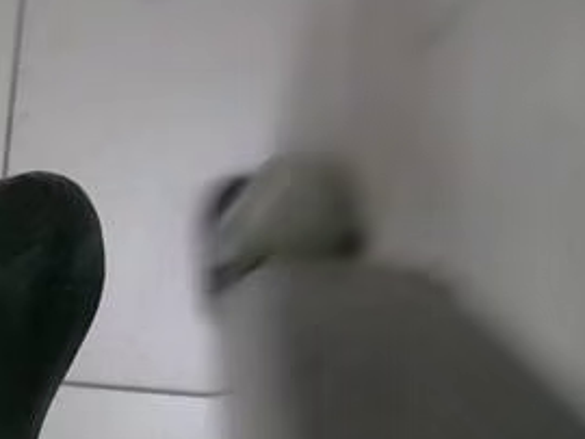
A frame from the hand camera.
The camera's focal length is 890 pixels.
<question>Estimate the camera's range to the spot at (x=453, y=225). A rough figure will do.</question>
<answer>The depth of the spot at (x=453, y=225) is 62 centimeters.</answer>
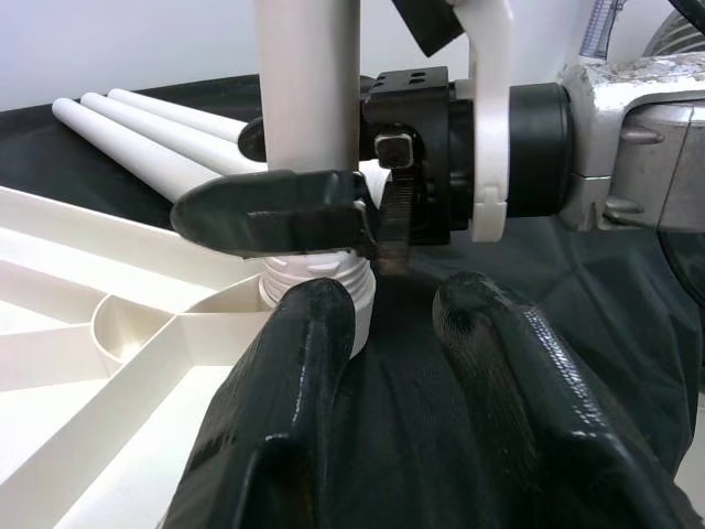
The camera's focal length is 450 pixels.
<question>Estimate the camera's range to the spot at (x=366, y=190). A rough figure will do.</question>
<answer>The depth of the spot at (x=366, y=190) is 15 centimeters.</answer>
